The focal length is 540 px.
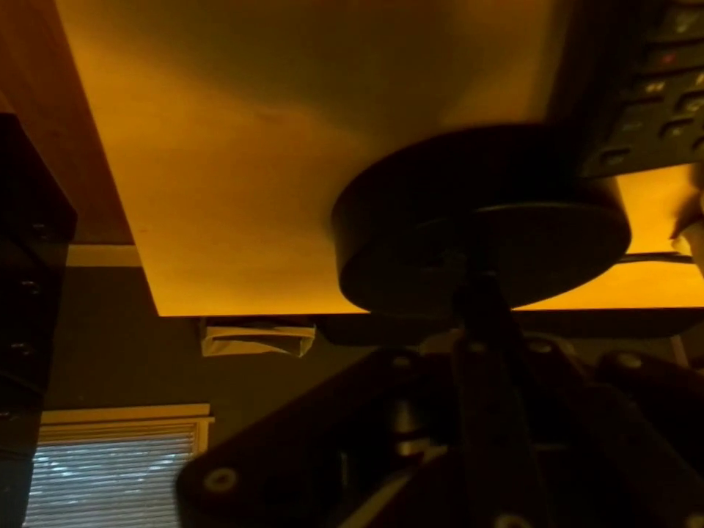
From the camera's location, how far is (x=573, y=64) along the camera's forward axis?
150mm

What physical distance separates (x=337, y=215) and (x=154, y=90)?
0.266ft

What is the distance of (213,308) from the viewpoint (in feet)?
1.05

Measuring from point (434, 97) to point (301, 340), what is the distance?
2.21 m

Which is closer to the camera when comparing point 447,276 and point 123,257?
point 447,276

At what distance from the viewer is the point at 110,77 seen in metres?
0.15

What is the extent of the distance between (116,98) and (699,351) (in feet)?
9.99

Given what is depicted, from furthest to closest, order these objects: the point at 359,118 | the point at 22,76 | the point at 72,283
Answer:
the point at 72,283, the point at 22,76, the point at 359,118

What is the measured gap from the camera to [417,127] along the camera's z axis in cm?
17.2

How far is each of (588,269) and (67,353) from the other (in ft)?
7.80

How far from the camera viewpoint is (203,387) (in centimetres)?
226.3

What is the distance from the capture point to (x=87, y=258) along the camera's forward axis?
7.587 feet

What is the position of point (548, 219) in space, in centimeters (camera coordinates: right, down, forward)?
(6.5, -1.5, 17.6)

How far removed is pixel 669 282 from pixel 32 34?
1478 millimetres

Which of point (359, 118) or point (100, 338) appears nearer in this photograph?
point (359, 118)

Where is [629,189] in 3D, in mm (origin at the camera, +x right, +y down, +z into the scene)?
(119, -32, 226)

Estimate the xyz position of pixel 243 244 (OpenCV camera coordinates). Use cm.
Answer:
(-4.9, -0.9, 24.5)

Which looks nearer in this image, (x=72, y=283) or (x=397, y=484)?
(x=397, y=484)

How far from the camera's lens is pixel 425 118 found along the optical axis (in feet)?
0.55

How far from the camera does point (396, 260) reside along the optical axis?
194 mm

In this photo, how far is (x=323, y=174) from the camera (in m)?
0.19

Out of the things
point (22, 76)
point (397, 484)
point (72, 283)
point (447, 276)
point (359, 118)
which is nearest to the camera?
point (397, 484)

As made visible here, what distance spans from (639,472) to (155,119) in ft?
0.50
